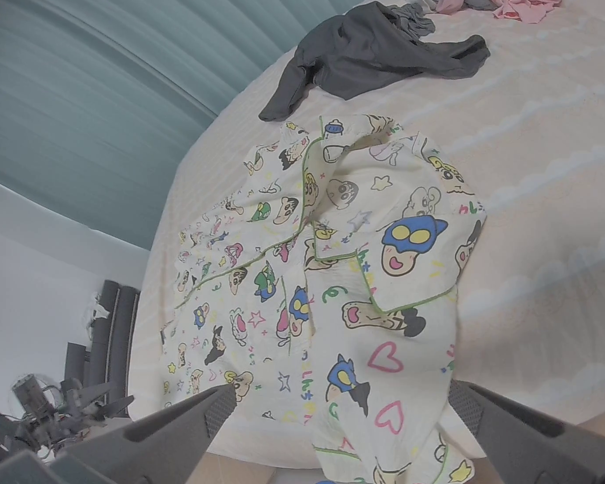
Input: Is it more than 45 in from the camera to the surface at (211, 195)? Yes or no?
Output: no
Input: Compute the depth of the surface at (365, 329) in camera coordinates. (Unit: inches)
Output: 6.0
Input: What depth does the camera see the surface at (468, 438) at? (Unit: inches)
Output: 3.8
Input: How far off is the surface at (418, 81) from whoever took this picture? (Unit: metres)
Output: 0.271
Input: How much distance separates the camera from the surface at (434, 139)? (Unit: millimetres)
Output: 216
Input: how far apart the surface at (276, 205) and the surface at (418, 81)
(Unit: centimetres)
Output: 27.9
